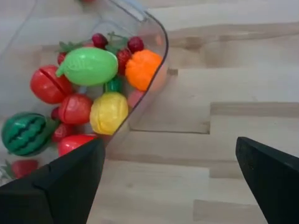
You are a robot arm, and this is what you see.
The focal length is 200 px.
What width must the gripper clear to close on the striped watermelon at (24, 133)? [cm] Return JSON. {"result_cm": 5.9}
